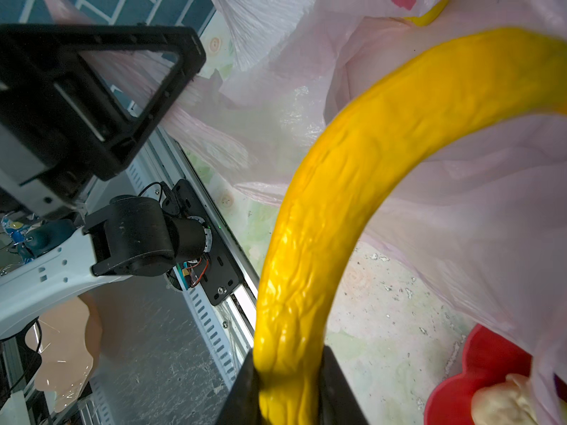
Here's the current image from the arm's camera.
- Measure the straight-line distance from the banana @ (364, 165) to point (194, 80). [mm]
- 119 millimeters
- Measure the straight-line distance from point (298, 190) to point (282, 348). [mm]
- 38 millimeters
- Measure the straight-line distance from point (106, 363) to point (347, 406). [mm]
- 644 millimeters
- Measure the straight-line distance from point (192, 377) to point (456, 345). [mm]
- 381 millimeters
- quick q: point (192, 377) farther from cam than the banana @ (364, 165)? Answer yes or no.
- yes
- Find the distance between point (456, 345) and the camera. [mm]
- 233 millimeters
